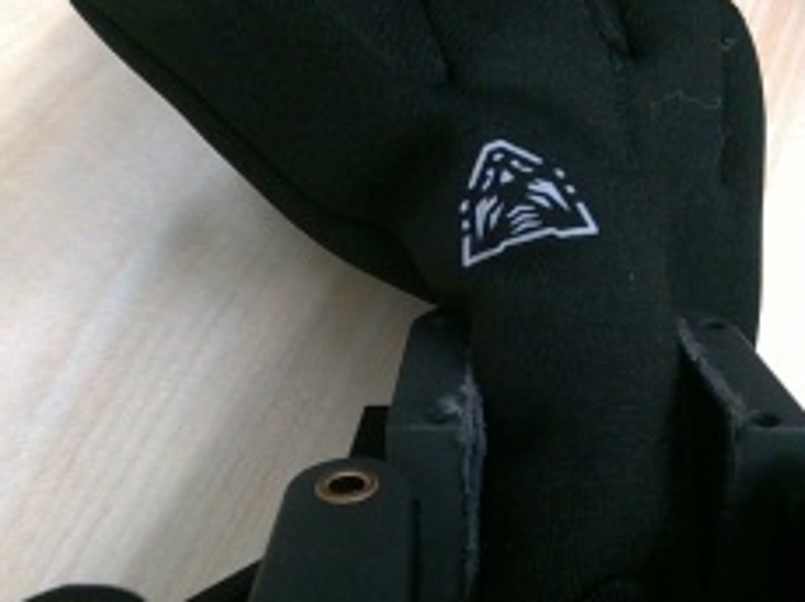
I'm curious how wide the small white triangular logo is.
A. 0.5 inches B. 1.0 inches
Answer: A. 0.5 inches
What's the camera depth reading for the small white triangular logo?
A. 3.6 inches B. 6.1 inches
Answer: A. 3.6 inches
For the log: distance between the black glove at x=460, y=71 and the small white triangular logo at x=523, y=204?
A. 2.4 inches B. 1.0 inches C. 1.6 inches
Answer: B. 1.0 inches
